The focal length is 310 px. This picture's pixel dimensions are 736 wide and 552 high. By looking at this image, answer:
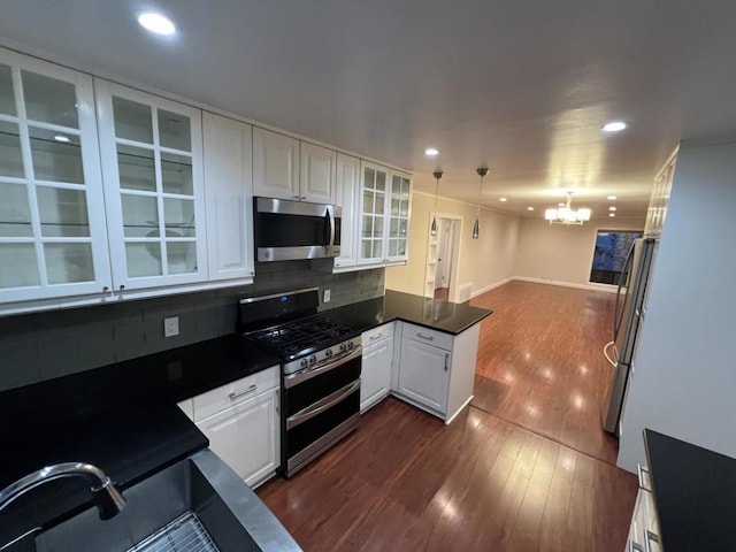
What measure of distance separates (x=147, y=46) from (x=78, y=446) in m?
1.51

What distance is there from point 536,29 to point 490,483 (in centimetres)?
253

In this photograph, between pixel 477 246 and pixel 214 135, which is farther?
pixel 477 246

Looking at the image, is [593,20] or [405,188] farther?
[405,188]

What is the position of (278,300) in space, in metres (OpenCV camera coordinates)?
(-0.71, 0.20, 2.46)

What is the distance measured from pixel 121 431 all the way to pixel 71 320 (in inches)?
28.4

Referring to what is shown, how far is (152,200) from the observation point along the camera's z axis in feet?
5.23

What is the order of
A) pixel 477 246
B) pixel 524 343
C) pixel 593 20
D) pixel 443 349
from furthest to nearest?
pixel 477 246
pixel 524 343
pixel 443 349
pixel 593 20

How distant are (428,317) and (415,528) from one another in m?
1.59

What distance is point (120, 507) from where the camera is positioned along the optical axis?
0.67 meters

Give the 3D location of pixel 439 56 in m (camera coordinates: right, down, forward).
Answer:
(0.26, -0.78, 1.11)

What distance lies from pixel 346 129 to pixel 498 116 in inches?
35.9

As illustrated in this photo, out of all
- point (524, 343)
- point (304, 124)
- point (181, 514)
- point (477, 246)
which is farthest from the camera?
point (477, 246)

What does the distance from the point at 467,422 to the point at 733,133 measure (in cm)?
266

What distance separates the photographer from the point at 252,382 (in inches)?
71.6

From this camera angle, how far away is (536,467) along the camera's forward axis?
2.34 meters

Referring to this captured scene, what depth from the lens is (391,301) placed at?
3531 millimetres

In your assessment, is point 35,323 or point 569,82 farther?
point 35,323

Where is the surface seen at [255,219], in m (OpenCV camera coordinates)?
(-0.71, -0.36, 1.97)

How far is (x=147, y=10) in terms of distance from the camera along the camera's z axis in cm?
92

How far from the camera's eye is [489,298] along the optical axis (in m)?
7.78

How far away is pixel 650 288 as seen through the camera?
2166mm

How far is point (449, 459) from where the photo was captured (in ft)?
7.80
